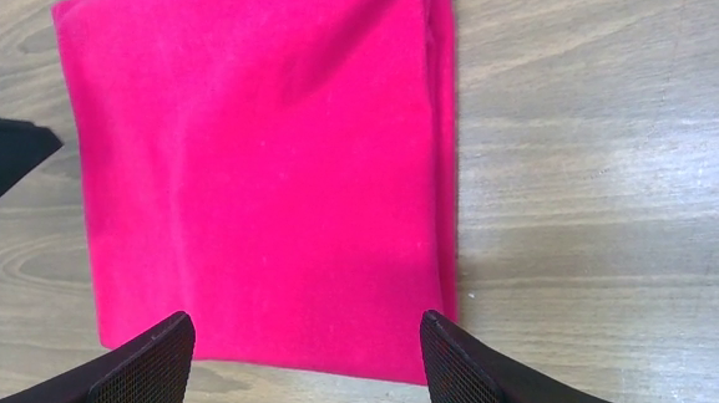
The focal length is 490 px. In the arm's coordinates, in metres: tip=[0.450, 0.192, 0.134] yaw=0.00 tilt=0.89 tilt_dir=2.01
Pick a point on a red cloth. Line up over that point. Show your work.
Red cloth: pixel (263, 98)
Going straight down, the gripper lands at: (406, 280)
Gap right in the image ~ -0.072 m
Gap up in the image ~ 0.092 m
Image right, in the arm's axes = (cos(yaw), sin(yaw)) = (cos(0.00), sin(0.00)) = (1.000, 0.000)
Image up, in the arm's axes = (-sin(yaw), cos(yaw)) = (0.000, 1.000)
Move = gap right * image right + gap up * image up = -0.072 * (1.000, 0.000) + 0.092 * (0.000, 1.000) = (-0.072, 0.092) m
Target = tip + move = (0.450, 0.192) + (-0.072, 0.092) = (0.378, 0.284) m
Length of the move = sqrt((-0.072)**2 + 0.092**2) = 0.117 m
Lined up before moving (within 0.02 m)? 0.117 >= 0.02, so no
